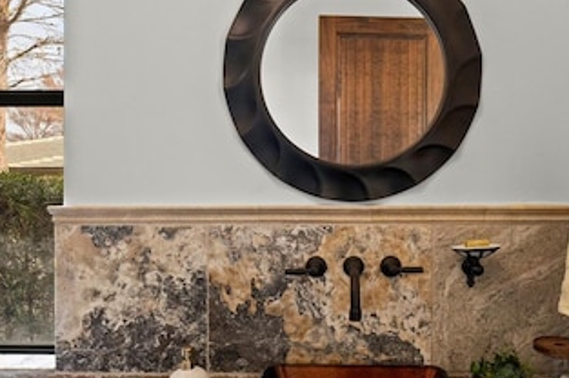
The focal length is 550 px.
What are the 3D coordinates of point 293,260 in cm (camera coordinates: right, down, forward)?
(3, 19, 144)

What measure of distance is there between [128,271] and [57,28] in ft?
2.46

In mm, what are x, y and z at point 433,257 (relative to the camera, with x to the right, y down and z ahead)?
(394, 178, 1400)

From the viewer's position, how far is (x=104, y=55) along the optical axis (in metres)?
1.49

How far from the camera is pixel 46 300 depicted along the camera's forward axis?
5.42 ft

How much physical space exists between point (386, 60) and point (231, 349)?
0.86 metres

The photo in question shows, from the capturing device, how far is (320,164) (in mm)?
1423

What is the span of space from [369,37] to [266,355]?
0.88 metres

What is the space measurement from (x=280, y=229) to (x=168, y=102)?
449 millimetres

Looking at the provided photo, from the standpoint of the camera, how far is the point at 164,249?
1468 millimetres

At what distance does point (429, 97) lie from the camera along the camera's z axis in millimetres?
1410

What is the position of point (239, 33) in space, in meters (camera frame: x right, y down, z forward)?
(-0.11, -0.41, 1.45)

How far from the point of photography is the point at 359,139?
1.42 meters

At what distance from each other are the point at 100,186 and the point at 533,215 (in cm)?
114

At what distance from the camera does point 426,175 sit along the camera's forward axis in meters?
1.41

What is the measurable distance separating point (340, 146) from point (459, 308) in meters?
0.52

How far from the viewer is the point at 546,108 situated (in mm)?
1391

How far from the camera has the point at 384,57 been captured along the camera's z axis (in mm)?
1421
